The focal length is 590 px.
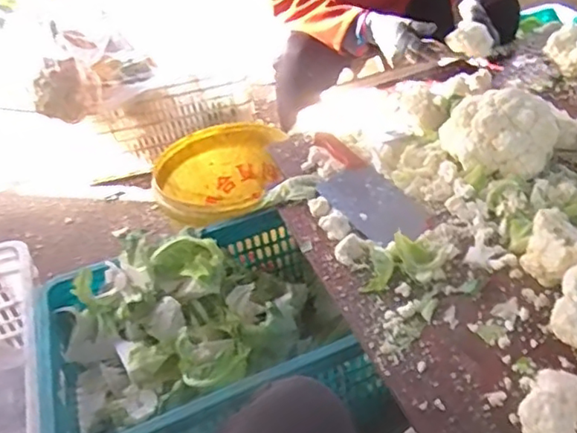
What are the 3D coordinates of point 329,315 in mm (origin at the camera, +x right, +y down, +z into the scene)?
(75, 178, 1081)

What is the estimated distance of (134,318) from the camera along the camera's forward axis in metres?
0.945

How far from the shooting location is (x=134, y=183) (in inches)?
62.21

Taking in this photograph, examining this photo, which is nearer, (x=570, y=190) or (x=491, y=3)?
(x=570, y=190)

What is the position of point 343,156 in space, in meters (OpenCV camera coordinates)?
(0.090, -0.096, 0.946)

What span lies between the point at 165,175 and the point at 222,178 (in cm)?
12.9

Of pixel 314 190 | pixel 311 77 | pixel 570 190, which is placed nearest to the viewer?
pixel 570 190

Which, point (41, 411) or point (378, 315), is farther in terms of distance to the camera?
point (41, 411)

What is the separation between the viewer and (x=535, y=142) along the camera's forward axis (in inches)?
31.08

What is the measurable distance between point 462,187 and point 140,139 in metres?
1.024

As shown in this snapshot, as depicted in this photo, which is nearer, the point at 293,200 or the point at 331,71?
the point at 293,200

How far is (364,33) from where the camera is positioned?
3.684ft

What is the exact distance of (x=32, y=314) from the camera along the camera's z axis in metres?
0.933

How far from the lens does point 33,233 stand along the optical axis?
1.516 m

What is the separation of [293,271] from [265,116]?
2.444 ft

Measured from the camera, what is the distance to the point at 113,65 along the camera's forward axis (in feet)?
4.747

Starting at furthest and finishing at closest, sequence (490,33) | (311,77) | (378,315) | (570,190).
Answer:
(311,77)
(490,33)
(570,190)
(378,315)

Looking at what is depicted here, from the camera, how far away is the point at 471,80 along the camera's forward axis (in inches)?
39.33

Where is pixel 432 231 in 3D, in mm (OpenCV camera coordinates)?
(197, 21, 797)

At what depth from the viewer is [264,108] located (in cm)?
179.4

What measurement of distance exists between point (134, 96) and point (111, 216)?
0.302 meters

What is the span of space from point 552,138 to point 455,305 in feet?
0.936

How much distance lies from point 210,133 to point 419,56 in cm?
44.8
